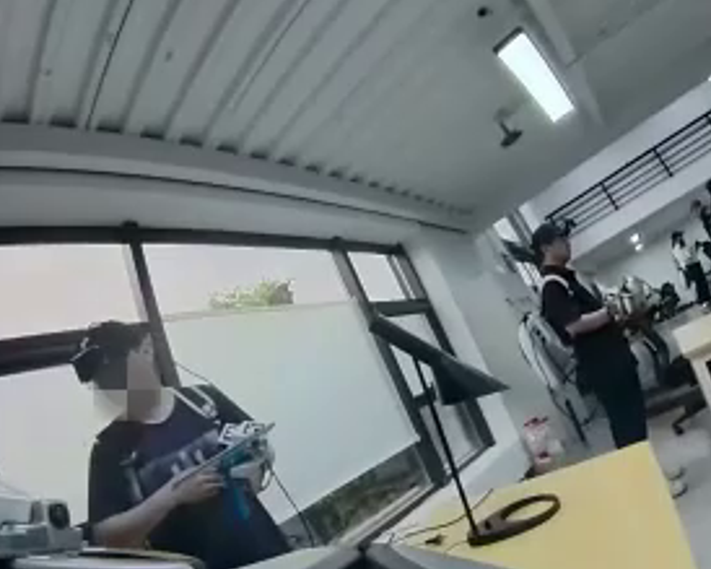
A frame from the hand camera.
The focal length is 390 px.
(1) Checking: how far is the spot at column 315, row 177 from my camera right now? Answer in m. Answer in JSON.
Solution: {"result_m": 2.94}
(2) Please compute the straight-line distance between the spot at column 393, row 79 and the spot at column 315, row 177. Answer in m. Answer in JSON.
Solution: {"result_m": 0.90}
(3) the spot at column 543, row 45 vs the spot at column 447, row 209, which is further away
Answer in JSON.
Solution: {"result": "spot at column 447, row 209"}
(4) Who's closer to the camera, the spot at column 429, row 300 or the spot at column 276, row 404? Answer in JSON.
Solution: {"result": "spot at column 276, row 404"}
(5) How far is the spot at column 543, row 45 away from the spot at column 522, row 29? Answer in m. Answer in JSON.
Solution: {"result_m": 0.80}
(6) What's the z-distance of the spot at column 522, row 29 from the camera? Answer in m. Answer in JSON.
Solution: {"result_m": 1.90}
